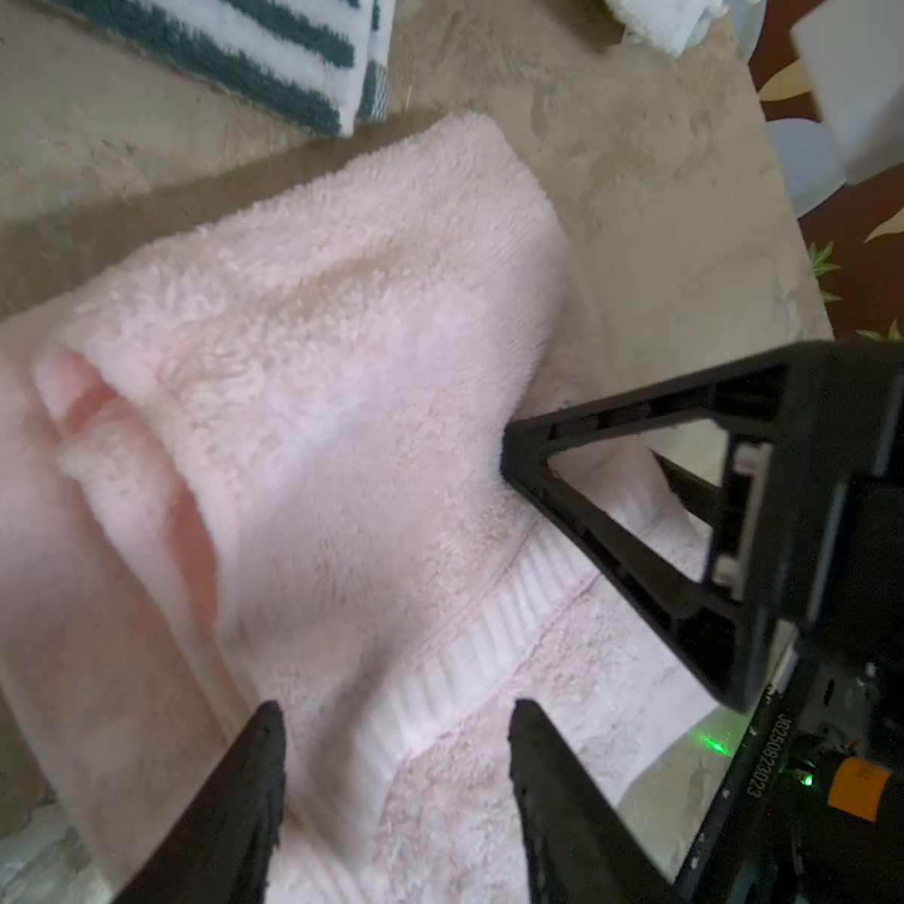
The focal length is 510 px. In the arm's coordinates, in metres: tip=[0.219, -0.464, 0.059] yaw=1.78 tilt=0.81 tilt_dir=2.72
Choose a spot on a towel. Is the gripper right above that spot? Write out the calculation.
Towel: pixel (313, 393)
Going straight down, the gripper lands at: (356, 699)
Gap right in the image ≈ -0.017 m
Gap up in the image ≈ 0.061 m
Image right, in the arm's axes = (cos(yaw), sin(yaw)) = (cos(1.78), sin(1.78)) = (-0.208, 0.978)
Image up, in the arm's axes = (-sin(yaw), cos(yaw)) = (-0.978, -0.208)
Move = gap right × image right + gap up × image up = -0.017 × (-0.208, 0.978) + 0.061 × (-0.978, -0.208) = (-0.056, -0.029) m
Target = tip + move = (0.219, -0.464) + (-0.056, -0.029) = (0.163, -0.493) m
Distance to move = √((-0.056)² + (-0.029)²) = 0.063 m
Lined up (within 0.02 m)? 0.063 ≥ 0.02, so no
